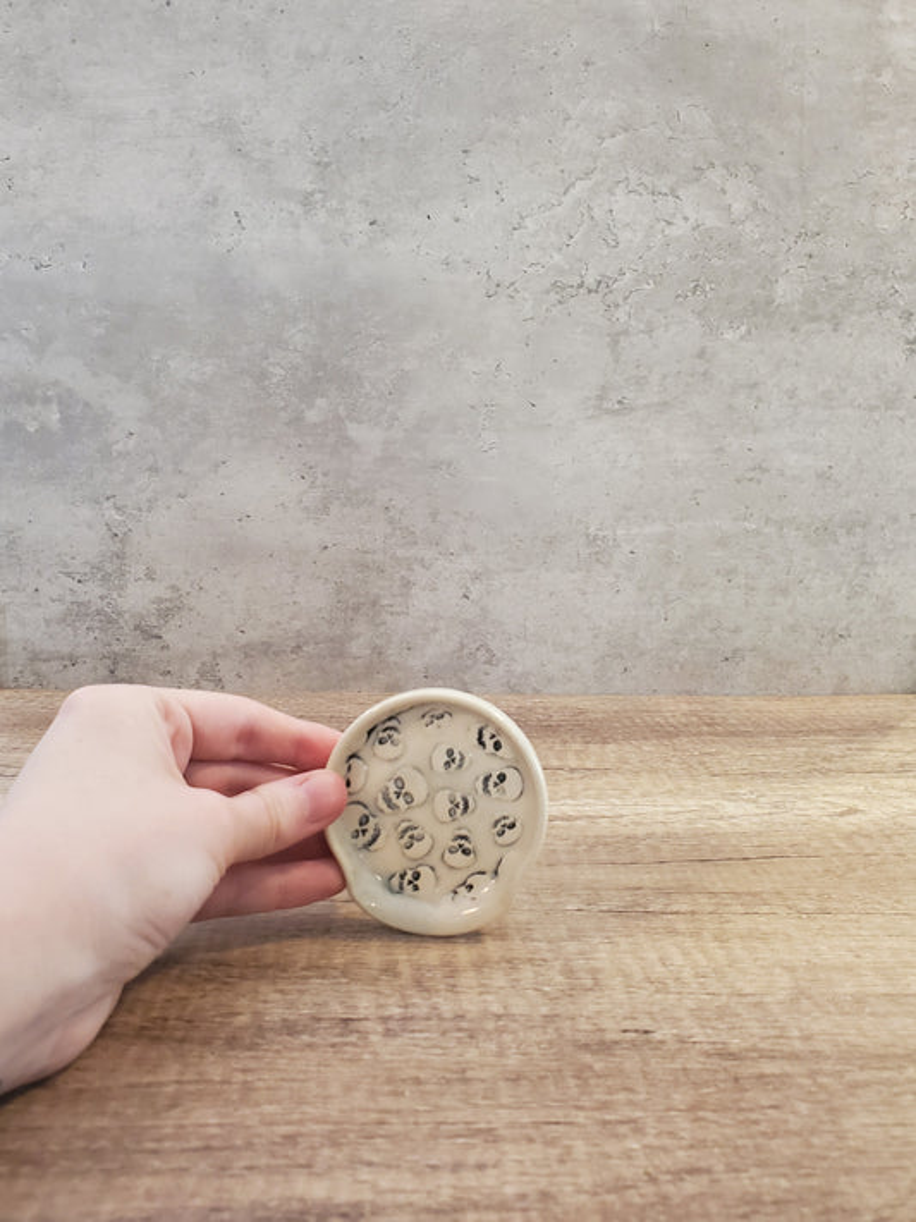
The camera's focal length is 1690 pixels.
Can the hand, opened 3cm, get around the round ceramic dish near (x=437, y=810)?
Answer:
no
